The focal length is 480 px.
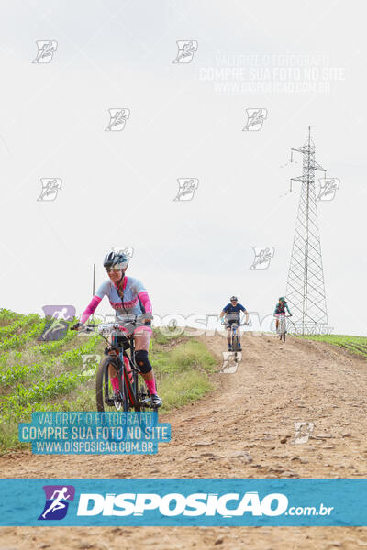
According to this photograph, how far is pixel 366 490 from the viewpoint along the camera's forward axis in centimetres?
480

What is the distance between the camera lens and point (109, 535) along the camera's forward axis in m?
4.03

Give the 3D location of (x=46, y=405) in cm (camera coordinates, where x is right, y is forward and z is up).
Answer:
(-328, 1152, -313)

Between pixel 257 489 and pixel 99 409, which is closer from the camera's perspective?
pixel 257 489

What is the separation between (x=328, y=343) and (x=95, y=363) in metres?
17.2

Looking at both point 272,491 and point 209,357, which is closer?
point 272,491

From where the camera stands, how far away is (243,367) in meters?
17.8

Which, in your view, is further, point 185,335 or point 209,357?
point 185,335

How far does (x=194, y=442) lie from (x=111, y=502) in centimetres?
288

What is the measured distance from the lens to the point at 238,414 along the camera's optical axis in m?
9.66

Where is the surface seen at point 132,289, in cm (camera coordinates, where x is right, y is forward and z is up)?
(-84, 799, -24)

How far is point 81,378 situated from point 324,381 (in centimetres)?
703

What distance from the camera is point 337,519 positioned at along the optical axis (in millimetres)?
4184

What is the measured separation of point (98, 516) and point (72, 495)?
67cm

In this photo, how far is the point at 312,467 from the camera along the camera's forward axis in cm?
551

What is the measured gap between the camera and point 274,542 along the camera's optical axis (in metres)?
3.78

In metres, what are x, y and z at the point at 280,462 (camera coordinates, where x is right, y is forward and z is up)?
(1.16, 5.79, -2.25)

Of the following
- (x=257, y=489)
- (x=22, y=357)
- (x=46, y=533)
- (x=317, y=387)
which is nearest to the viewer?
(x=46, y=533)

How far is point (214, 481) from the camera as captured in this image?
5184 mm

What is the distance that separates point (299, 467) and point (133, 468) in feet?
6.86

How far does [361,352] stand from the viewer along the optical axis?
88.3 ft

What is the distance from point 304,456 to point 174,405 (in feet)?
20.7

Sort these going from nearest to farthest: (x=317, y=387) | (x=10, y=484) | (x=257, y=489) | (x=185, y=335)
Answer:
(x=257, y=489)
(x=10, y=484)
(x=317, y=387)
(x=185, y=335)
